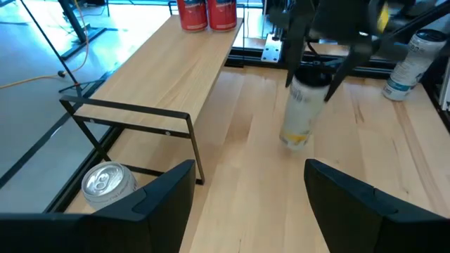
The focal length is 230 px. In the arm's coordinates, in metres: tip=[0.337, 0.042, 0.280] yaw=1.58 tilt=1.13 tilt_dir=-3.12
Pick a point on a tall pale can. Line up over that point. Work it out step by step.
Tall pale can: at (302, 116)
Going straight down, the gripper lands: below the image
Error right in the image ≈ 0.106 m
Error up in the image ≈ 0.206 m
Image right, in the arm's axes = (cos(yaw), sin(yaw)) = (cos(1.58), sin(1.58)) = (-0.009, 1.000)
Image up, in the arm's axes = (-sin(yaw), cos(yaw)) = (-1.000, -0.009)
Move = error right × image right + error up × image up = 0.106 × (-0.009, 1.000) + 0.206 × (-1.000, -0.009) = (-0.207, 0.104) m
New position = tip + move = (0.337, 0.042) + (-0.207, 0.104) = (0.130, 0.146) m
Distance to move = √((-0.207)² + 0.104²) = 0.232 m
Lined up before the move (within 0.02 m)? 0.232 ≥ 0.02, so no
